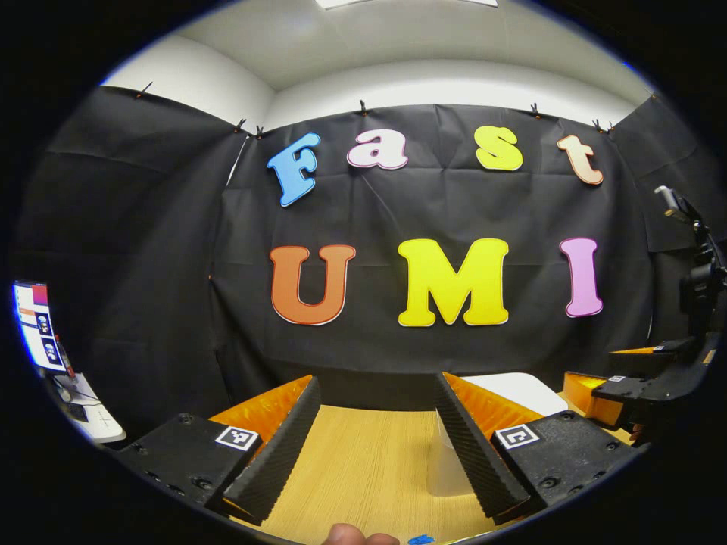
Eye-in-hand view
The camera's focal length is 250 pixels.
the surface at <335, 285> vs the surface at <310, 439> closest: the surface at <310, 439>
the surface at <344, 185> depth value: 69.7 cm
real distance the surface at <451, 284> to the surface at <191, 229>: 86.6 cm
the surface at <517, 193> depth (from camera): 59.3 cm
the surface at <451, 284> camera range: 60.5 cm
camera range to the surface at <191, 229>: 68.0 cm
